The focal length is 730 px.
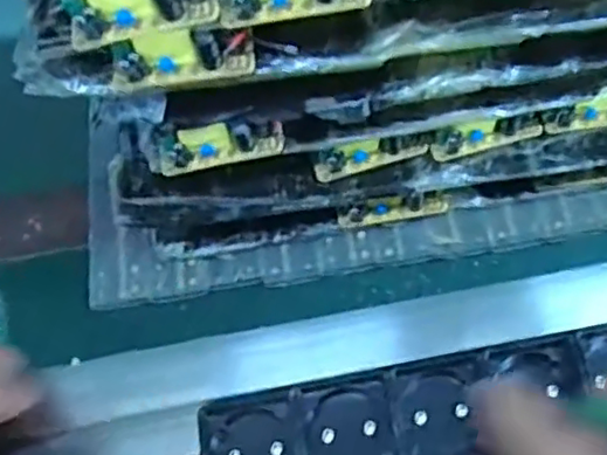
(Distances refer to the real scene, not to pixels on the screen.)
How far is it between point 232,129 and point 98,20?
0.082 m

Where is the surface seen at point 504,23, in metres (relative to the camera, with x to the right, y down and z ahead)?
(0.095, -0.095, 0.338)

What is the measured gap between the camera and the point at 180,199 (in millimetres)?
411

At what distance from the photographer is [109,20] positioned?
0.317m

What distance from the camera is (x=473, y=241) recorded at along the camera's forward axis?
0.415 metres

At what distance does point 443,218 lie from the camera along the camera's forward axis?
0.424 meters

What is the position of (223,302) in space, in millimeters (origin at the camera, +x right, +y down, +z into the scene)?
(-46, 45, 434)

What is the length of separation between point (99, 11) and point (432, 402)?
0.724ft

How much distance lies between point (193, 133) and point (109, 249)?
0.344ft

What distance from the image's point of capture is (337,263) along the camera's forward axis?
0.422 meters

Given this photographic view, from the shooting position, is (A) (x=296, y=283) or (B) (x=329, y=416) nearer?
(B) (x=329, y=416)

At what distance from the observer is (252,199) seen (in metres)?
0.407

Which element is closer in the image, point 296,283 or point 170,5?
point 170,5

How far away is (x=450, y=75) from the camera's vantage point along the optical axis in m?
0.362

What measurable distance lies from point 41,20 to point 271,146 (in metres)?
0.120

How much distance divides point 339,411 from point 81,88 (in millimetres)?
189

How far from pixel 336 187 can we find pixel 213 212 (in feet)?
0.226

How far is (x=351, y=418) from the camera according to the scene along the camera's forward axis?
12.84 inches

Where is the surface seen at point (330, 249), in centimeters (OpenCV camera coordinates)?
(1.7, 1.4, 42.4)

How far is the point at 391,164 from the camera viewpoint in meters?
0.407
